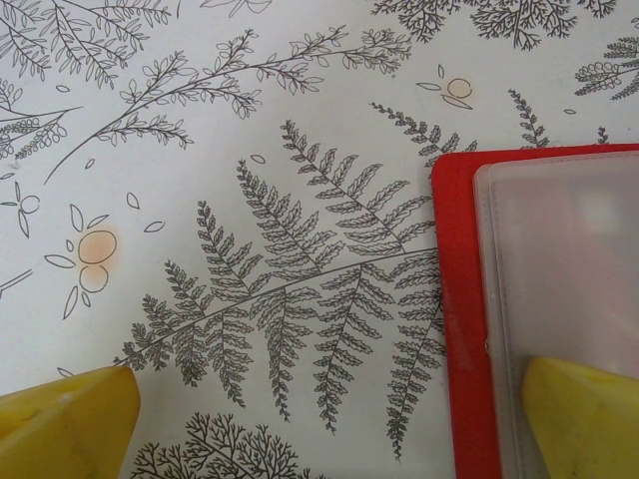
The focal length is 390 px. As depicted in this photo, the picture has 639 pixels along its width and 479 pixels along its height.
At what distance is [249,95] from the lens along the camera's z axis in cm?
13.1

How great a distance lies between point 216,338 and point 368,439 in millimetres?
50

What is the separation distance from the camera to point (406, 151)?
12.0 centimetres

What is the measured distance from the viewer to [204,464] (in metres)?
0.104

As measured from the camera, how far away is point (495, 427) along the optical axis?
0.098m

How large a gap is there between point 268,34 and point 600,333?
137mm

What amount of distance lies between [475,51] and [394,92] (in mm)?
30

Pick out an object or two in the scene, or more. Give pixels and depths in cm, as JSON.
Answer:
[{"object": "card holder", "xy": [461, 300], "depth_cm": 10.5}]

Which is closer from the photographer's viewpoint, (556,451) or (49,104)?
(556,451)

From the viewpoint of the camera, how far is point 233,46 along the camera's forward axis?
13.6cm

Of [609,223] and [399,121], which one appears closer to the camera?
[609,223]

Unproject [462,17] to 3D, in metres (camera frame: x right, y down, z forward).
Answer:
(0.047, -0.075, 0.130)

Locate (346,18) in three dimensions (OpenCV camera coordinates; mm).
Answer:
(8, -77, 134)

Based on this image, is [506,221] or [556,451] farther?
[506,221]

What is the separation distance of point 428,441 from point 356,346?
0.030 meters

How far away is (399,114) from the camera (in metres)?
0.123

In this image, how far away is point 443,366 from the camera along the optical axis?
10.4 cm

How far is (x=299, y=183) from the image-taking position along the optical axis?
4.76 inches
